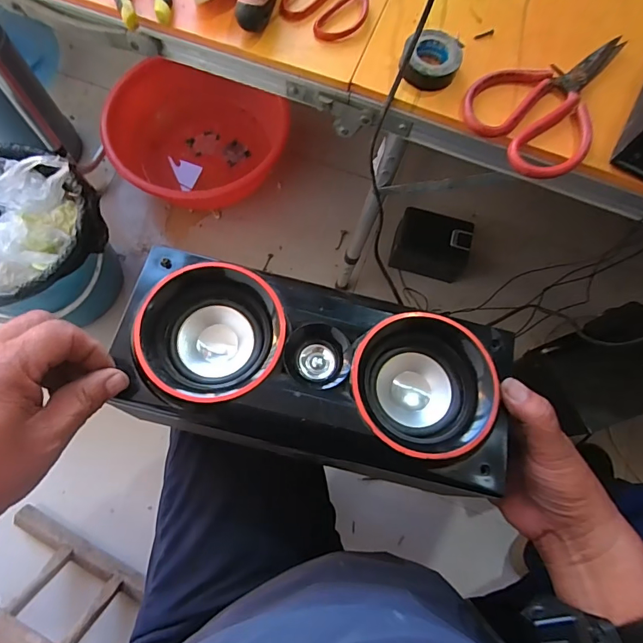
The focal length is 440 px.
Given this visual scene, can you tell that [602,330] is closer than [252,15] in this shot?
No

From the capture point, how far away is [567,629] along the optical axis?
0.887 feet

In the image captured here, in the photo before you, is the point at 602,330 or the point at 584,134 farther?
the point at 602,330

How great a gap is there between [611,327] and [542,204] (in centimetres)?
36.3

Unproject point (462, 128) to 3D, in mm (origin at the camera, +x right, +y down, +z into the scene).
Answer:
(129, -176, 404)

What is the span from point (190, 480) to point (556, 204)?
79.6 centimetres

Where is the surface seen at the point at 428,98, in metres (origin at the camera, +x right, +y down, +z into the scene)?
(0.097, -0.204, 0.405)

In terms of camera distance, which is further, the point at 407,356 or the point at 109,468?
the point at 109,468

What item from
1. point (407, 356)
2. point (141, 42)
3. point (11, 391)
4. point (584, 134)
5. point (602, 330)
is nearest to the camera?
point (11, 391)

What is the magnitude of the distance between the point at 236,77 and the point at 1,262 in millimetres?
500

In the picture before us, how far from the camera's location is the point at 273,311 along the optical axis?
30.2 centimetres

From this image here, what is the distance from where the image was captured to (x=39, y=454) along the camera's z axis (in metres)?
0.222

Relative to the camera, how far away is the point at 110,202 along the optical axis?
0.966 m

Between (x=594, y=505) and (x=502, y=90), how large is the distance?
35.8cm

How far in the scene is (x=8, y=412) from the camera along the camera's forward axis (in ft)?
0.692

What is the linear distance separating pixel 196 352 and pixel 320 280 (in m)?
0.643

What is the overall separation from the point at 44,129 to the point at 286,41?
1.886ft

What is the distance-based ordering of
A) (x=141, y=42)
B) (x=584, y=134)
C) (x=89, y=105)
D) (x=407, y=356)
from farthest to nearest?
(x=89, y=105) > (x=141, y=42) > (x=584, y=134) > (x=407, y=356)

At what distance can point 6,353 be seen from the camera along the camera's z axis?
220 mm

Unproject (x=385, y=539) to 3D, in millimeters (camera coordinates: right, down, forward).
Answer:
(113, 388, 779)

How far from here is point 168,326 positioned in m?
0.309

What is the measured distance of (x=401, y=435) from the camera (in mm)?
299

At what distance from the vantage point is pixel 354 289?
945 millimetres
